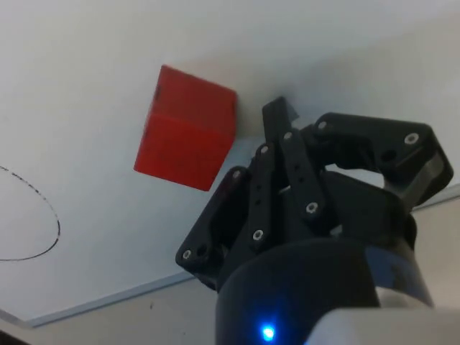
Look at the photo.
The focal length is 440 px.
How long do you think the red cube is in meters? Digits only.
0.067
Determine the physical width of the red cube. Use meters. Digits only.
0.047
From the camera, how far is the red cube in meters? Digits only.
0.233
